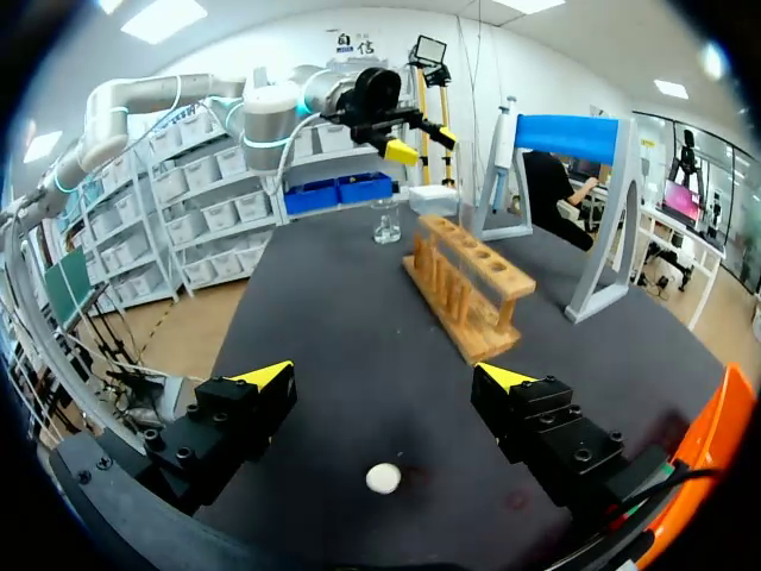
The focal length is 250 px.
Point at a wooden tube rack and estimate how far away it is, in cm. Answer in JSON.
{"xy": [479, 327], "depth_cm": 26.7}
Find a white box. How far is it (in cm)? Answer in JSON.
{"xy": [202, 171], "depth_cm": 149.5}
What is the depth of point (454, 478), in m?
0.141
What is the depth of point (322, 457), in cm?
16.7
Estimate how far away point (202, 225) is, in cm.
188.3
